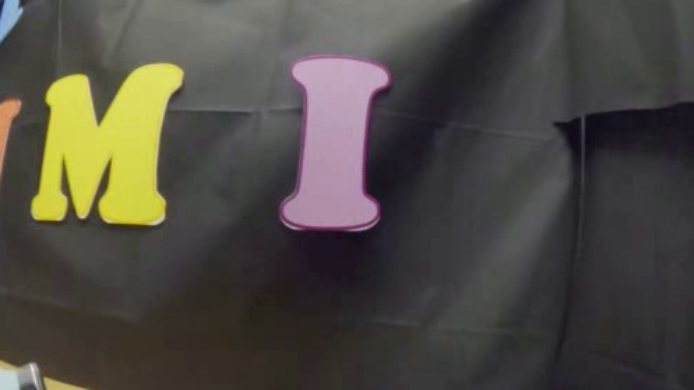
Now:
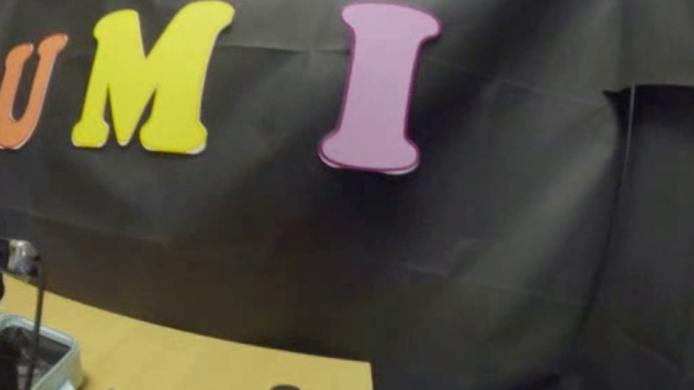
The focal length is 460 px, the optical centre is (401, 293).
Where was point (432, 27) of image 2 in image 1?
[382, 78]
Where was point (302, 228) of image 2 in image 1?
[271, 291]
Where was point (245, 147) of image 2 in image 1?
[204, 215]
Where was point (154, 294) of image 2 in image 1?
[129, 368]
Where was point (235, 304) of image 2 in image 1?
[213, 372]
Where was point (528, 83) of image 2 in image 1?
[478, 125]
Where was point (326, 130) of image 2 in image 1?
[285, 193]
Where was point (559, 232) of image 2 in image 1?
[525, 269]
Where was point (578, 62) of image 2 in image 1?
[525, 99]
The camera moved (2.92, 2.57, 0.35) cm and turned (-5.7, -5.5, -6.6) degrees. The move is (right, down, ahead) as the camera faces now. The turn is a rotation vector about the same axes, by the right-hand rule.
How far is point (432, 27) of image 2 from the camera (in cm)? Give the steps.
Match in image 1: (382, 78)
Lens distortion: too large to triangulate
Estimated depth ~ 65.7 cm
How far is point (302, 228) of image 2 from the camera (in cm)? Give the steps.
Match in image 1: (271, 291)
Lens distortion: too large to triangulate
Estimated depth ~ 77.2 cm
